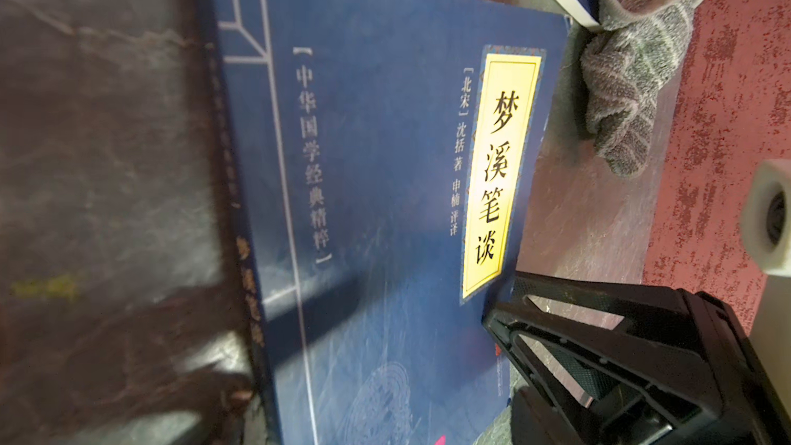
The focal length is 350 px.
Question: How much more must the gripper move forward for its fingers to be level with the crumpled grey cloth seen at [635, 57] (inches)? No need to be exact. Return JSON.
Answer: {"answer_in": 6}

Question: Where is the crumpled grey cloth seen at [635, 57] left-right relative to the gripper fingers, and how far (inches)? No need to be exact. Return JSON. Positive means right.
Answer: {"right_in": 6}

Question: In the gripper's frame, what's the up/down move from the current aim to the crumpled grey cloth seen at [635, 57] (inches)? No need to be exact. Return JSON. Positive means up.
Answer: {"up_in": 3}

